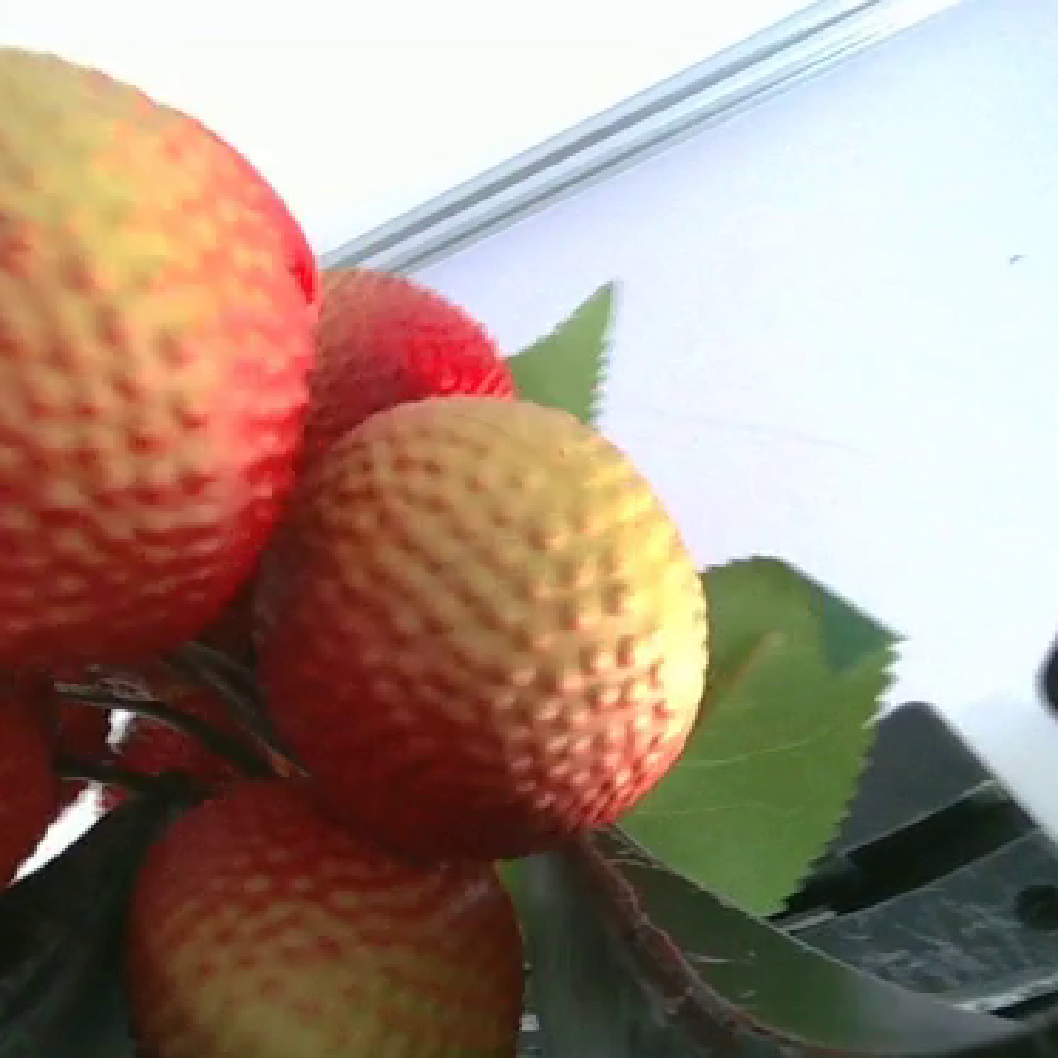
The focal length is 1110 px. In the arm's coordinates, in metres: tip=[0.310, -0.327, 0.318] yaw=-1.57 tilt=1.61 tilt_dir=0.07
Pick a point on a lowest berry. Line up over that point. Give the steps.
Lowest berry: at (324, 991)
Where the gripper would land: (355, 803)
Error right in the image: about -0.032 m
Error up in the image: about -0.047 m
Image right, in the arm's axes = (cos(yaw), sin(yaw)) = (cos(-1.57), sin(-1.57)) = (0.001, -1.000)
Image up, in the arm's axes = (-sin(yaw), cos(yaw)) = (1.000, 0.001)
Move = error right * image right + error up * image up = -0.032 * (0.001, -1.000) + (-0.047) * (1.000, 0.001) = (-0.047, 0.032) m
Goal = tip + move = (0.310, -0.327) + (-0.047, 0.032) = (0.263, -0.295) m
Distance to move = sqrt((-0.047)^2 + 0.032^2) = 0.057 m
Lined up to begin with (within 0.02 m)? 0.057 >= 0.02, so no
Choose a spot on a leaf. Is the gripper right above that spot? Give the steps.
Leaf: at (747, 736)
Where the gripper would land: (355, 803)
Error right in the image: about 0.009 m
Error up in the image: about -0.002 m
Image right, in the arm's axes = (cos(yaw), sin(yaw)) = (cos(-1.57), sin(-1.57)) = (0.001, -1.000)
Image up, in the arm's axes = (-sin(yaw), cos(yaw)) = (1.000, 0.001)
Move = error right * image right + error up * image up = 0.009 * (0.001, -1.000) + (-0.002) * (1.000, 0.001) = (-0.002, -0.009) m
Goal = tip + move = (0.310, -0.327) + (-0.002, -0.009) = (0.308, -0.336) m
Distance to move = sqrt((-0.002)^2 + (-0.009)^2) = 0.009 m
Lined up (within 0.02 m)? 0.009 < 0.02, so yes
